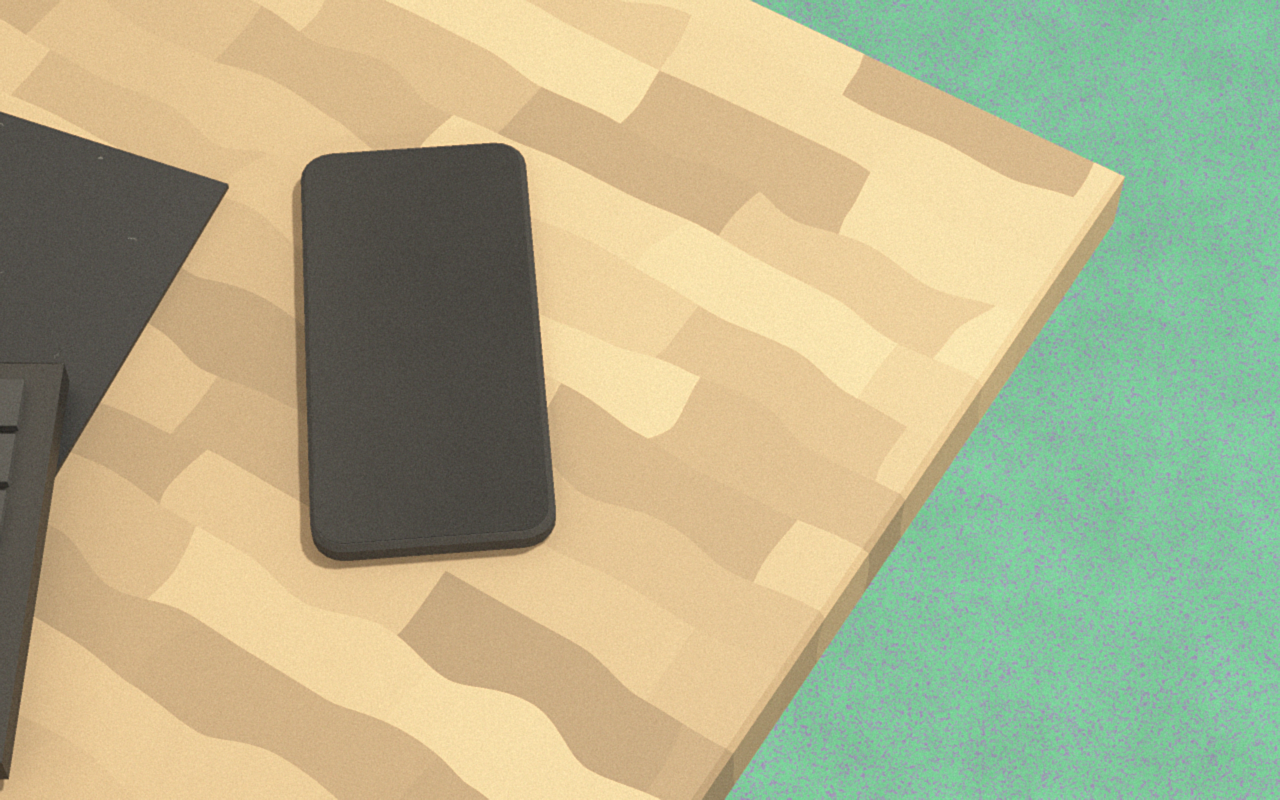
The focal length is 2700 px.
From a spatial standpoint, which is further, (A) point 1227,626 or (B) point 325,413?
(A) point 1227,626

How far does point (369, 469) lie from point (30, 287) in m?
0.128

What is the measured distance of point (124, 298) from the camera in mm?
823

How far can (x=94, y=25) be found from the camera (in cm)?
88.7

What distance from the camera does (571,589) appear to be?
770 mm

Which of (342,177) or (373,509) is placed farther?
(342,177)

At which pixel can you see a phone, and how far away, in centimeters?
(423, 354), 80.5 centimeters

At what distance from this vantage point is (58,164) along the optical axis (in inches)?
33.53

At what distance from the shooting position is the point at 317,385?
798 mm

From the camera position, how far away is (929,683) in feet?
5.653

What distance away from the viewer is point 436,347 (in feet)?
2.644

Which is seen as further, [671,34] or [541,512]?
[671,34]

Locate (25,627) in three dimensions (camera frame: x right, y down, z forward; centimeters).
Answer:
(-17.0, 6.3, 74.9)

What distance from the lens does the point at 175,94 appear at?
0.871 m

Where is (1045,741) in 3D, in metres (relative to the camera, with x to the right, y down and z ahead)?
(0.255, 0.215, 1.701)

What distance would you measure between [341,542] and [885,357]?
0.174m

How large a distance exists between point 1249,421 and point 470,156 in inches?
43.22

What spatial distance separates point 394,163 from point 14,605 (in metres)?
0.189
